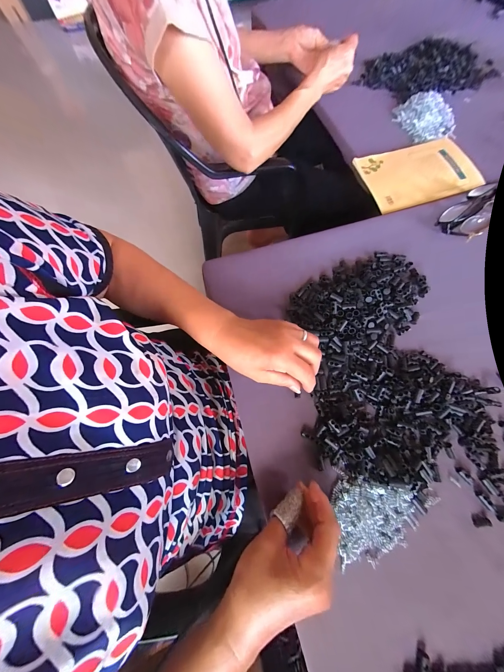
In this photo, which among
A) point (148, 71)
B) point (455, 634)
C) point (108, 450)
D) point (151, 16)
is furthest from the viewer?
point (148, 71)

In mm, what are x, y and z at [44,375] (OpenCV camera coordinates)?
(-148, 28, 167)

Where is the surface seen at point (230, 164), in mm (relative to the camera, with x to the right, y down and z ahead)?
(-44, -354, 484)

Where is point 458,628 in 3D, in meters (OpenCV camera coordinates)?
(0.218, 0.308, 0.247)

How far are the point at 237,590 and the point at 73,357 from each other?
0.794 feet

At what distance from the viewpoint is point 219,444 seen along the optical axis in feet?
1.049

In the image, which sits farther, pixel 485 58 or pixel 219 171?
pixel 485 58

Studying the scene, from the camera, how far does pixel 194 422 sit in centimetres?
28.7

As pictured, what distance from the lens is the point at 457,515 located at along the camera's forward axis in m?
0.273

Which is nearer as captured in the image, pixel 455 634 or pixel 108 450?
pixel 108 450

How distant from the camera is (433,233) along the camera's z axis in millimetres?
404

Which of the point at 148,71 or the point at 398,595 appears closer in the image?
the point at 398,595

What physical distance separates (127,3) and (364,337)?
1.834 feet

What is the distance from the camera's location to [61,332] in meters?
0.181

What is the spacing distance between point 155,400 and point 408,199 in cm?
54.1

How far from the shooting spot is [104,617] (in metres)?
0.149

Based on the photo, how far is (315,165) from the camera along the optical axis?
0.605 m

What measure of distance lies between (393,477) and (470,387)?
0.163 m

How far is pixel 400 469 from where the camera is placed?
0.905 feet

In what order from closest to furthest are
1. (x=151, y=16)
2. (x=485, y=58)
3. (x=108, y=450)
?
(x=108, y=450)
(x=151, y=16)
(x=485, y=58)

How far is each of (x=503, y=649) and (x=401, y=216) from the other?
0.560m

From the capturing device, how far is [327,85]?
0.508 m

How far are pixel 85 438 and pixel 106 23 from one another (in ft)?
2.017
